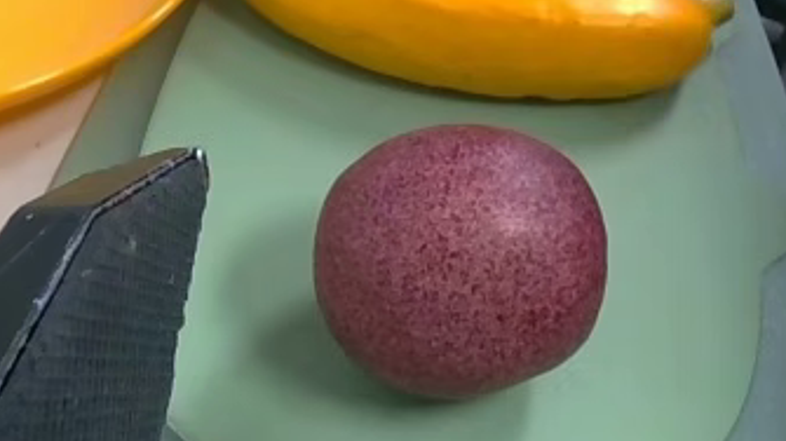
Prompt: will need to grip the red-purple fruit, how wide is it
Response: 59 mm

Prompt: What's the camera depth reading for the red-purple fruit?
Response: 175 mm

